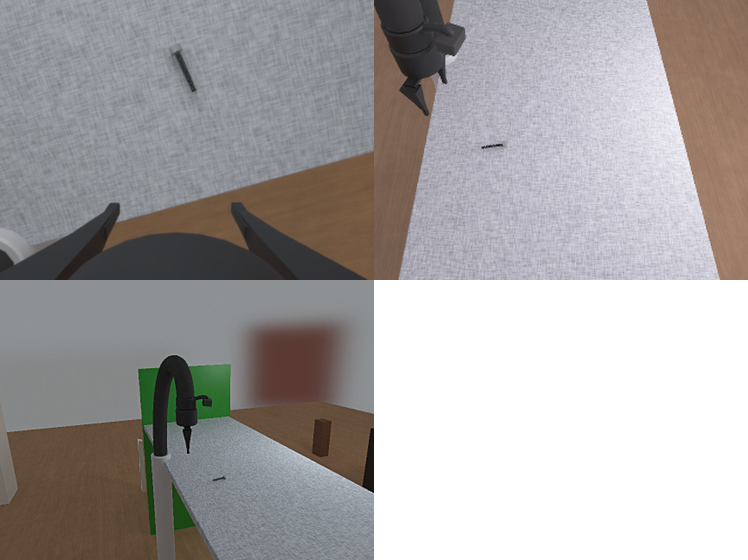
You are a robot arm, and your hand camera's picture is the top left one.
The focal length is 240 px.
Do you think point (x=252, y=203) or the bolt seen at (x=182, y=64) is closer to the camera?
bolt seen at (x=182, y=64)
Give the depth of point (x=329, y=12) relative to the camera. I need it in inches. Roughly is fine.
11
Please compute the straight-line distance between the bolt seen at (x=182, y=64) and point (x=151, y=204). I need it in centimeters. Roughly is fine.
18
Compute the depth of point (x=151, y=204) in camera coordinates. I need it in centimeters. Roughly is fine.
30
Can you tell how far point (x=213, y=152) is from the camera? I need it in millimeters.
299
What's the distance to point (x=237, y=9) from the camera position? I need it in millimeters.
277
